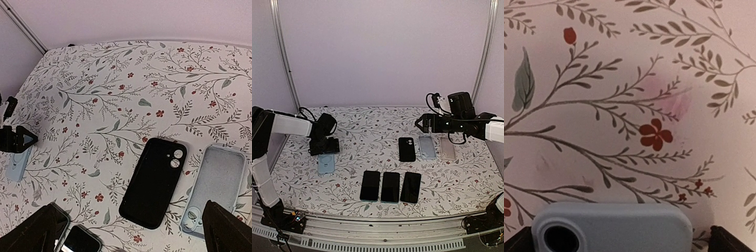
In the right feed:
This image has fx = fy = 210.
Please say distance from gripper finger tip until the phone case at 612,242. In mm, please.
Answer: Around 12 millimetres, I'd say.
